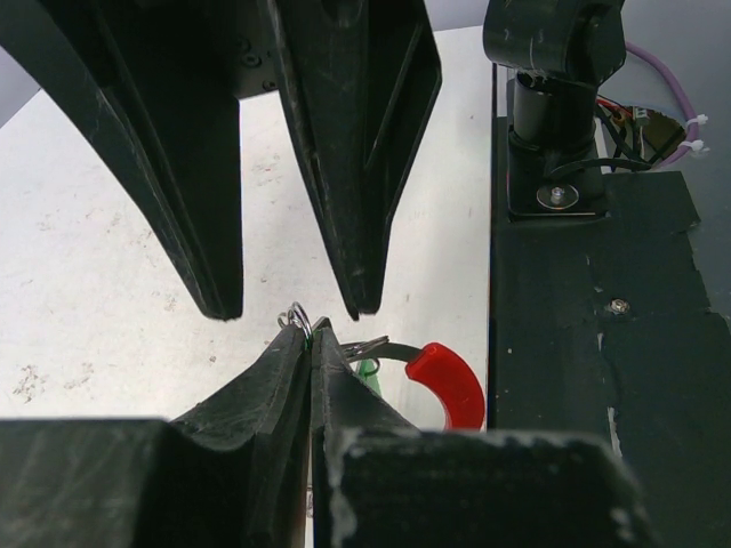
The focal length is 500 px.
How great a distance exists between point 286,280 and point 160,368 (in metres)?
0.117

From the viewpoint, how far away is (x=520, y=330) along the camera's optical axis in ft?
1.091

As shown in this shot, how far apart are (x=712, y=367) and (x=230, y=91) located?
30.0 cm

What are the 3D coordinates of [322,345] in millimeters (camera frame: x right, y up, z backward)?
(-11, -18, -122)

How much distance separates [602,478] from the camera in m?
0.032

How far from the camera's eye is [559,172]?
39.3cm

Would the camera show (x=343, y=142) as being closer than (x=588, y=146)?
Yes

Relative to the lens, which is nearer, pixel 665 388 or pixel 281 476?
pixel 281 476

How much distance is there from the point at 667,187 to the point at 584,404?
0.657 ft

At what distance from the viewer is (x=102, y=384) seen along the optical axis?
1.179 ft

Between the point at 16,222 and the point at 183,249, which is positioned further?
the point at 16,222

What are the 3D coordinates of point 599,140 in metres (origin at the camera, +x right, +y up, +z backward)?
(0.202, 0.115, -0.445)

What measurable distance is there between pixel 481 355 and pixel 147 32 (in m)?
0.266

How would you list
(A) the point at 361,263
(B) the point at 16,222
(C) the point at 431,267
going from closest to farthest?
1. (A) the point at 361,263
2. (C) the point at 431,267
3. (B) the point at 16,222

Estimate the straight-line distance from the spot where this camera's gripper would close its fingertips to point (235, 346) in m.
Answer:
0.231

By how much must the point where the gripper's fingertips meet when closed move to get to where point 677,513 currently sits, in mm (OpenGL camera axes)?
(170, -99, -103)

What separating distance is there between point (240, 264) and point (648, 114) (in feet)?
1.447

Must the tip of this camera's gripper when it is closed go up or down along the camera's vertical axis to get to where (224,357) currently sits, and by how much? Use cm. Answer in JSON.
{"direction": "down", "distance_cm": 4.3}

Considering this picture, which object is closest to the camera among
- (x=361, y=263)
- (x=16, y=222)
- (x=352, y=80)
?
(x=352, y=80)

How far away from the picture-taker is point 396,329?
13.75 inches

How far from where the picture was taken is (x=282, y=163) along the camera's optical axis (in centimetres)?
50.4

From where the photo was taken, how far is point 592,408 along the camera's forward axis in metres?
0.291

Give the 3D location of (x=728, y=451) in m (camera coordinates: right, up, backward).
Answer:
(0.186, -0.092, -0.266)

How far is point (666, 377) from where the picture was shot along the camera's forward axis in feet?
0.974

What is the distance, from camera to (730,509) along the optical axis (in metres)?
0.249

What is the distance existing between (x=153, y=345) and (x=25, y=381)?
0.363ft

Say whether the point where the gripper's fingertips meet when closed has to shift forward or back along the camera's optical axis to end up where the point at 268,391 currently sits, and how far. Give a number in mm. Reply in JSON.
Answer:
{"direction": "back", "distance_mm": 58}
